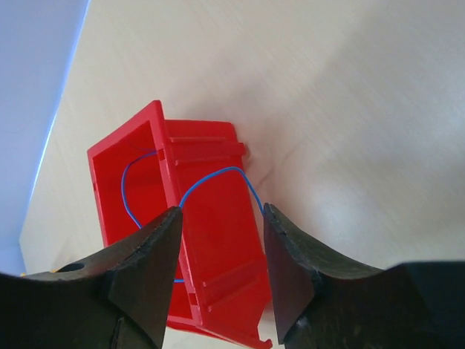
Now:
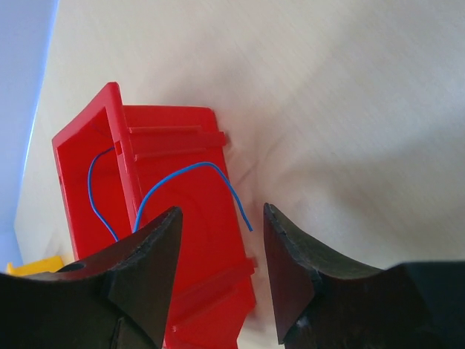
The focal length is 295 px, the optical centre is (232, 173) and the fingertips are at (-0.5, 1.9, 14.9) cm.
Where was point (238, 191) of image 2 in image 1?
[258, 193]
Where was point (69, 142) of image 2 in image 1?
[105, 152]
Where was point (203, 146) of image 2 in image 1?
[228, 155]
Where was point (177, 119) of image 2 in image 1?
[206, 131]
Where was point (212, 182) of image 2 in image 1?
[235, 185]
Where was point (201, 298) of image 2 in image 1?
[228, 285]
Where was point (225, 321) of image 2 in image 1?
[247, 308]
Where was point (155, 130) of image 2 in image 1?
[191, 140]
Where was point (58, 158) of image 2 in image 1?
[93, 167]
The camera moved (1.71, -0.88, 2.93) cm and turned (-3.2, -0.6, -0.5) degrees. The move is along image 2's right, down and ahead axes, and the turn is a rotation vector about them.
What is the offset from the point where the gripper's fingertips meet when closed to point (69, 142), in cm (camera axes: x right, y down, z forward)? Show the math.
Match in image 1: (105, 152)
Lens distortion: small
Corrected for the turn = (105, 152) rotated by (3.2, 0.6, 0.5) degrees = (108, 134)
Shift in x = 108 - 69 = 39 px
Pixels from centre = 108 - 232 = -124 px
Depth = (focal length * move right - pixels from centre * move ahead) / shift = (295 * 1.71 - (-124) * 2.93) / 39 = (504.45 - (-363.32)) / 39 = 867.77 / 39 = 22.3 cm
Right of the camera ~ -12.5 cm
Down from the camera ~ -2.4 cm
Offset = (right, down, depth) - fingertips = (-12.5, -2.4, 22.3) - (-0.5, 1.9, 14.9) = (-12.0, -4.3, 7.4) cm
If I closed now, would that point be between the fingertips? no
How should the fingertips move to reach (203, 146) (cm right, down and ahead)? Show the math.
Match in image 1: (228, 155)
Lens distortion: small
Corrected for the turn = (228, 155) rotated by (3.2, 0.6, 0.5) degrees = (231, 138)
Shift in x = 231 - 203 = 28 px
Pixels from centre = 231 - 232 = -1 px
Depth = (focal length * move right - pixels from centre * move ahead) / shift = (295 * 1.71 - (-1) * 2.93) / 28 = (504.45 - (-2.93)) / 28 = 507.38 / 28 = 18.1 cm
Right of the camera = (x - centre x) * depth / focal length = (203 - 232) * 18.1 / 295 = -1.8 cm
Down from the camera = (y - centre y) * depth / focal length = (146 - 173) * 18.1 / 295 = -1.7 cm
Offset = (right, down, depth) - fingertips = (-1.8, -1.7, 18.1) - (-0.5, 1.9, 14.9) = (-1.3, -3.6, 3.2) cm
If I closed now, would that point be between the fingertips? no
